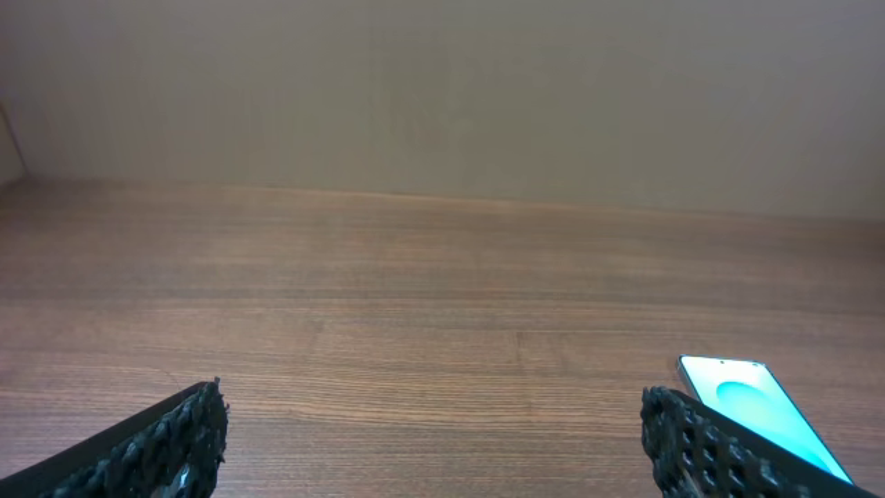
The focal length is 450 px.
- Along the gripper's forward direction, how far do the fingertips have left to the phone?
[1] 18.7 centimetres [2] 36.8 centimetres [3] 9.5 centimetres
- 1
- How far must I translate sideways so my jaws align with the phone?
[1] left by 22.3 centimetres [2] right by 22.3 centimetres
- 2
